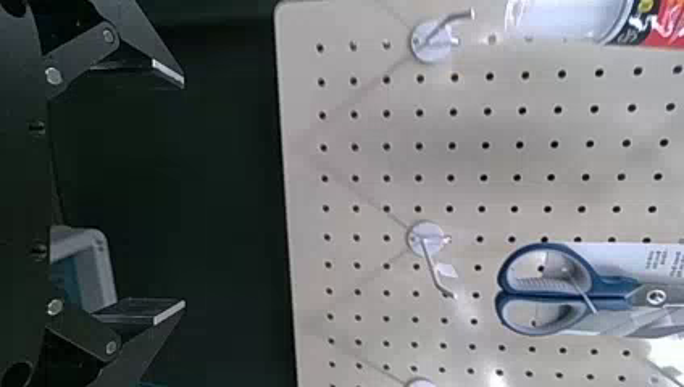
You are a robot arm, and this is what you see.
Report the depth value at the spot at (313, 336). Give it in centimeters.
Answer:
about 36.9 cm
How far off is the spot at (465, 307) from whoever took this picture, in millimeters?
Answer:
about 343 mm
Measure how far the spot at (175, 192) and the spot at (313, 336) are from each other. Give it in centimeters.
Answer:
about 21.1 cm
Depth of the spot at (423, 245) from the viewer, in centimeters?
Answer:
about 32.1 cm
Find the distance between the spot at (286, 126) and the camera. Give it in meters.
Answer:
about 0.323 m
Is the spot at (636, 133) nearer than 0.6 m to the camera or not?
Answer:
yes
